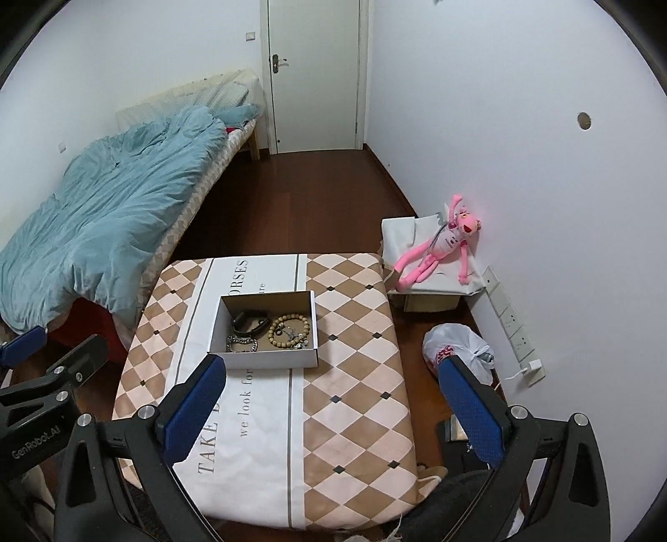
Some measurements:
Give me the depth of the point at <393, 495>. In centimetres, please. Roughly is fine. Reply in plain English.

The distance from the camera to the point at <393, 495> is 28 centimetres.

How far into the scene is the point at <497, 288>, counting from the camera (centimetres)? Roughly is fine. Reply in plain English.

Measured from the camera, the point at <497, 288> is 76 centimetres away.

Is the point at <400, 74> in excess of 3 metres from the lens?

no

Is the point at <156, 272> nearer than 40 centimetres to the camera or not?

no

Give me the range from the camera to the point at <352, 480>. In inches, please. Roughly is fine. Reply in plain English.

The distance from the camera to the point at <352, 480> is 12 inches.

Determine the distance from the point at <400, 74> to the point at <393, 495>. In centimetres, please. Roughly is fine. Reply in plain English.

Between the point at <400, 74> and the point at <393, 495>, the distance is 188 centimetres.

